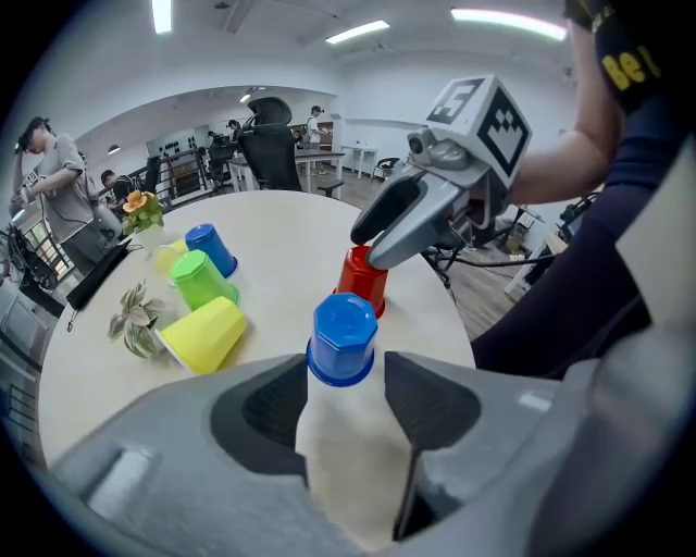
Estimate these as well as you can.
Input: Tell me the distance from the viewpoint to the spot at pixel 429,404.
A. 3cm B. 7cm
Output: B
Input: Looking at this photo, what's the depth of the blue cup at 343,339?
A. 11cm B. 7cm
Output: A
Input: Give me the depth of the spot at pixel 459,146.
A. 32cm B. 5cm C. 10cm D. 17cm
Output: C
